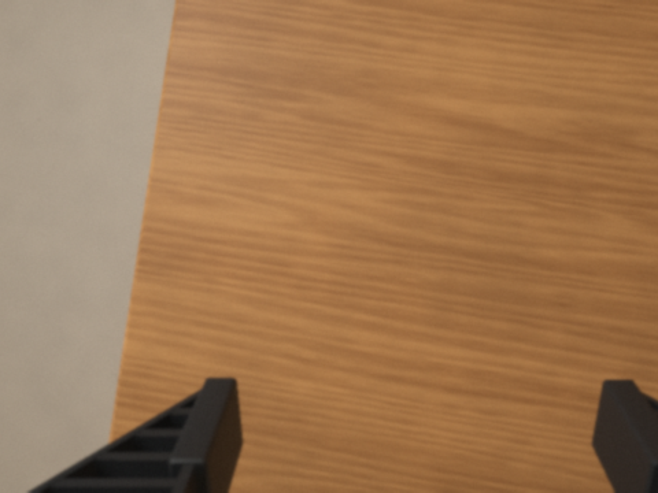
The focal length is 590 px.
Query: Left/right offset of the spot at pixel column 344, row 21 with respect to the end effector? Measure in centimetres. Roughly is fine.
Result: Roughly 2 centimetres left for the spot at pixel column 344, row 21.
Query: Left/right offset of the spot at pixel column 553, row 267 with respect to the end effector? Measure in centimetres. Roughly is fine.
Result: Roughly 4 centimetres right for the spot at pixel column 553, row 267.
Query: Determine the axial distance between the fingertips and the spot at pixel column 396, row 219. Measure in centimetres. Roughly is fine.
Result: That'd be 7 centimetres.
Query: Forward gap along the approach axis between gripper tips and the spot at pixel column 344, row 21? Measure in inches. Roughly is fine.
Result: I'd say 4 inches.
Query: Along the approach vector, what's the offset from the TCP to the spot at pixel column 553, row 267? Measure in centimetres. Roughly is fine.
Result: About 6 centimetres.
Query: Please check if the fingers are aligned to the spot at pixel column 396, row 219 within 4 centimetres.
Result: Yes
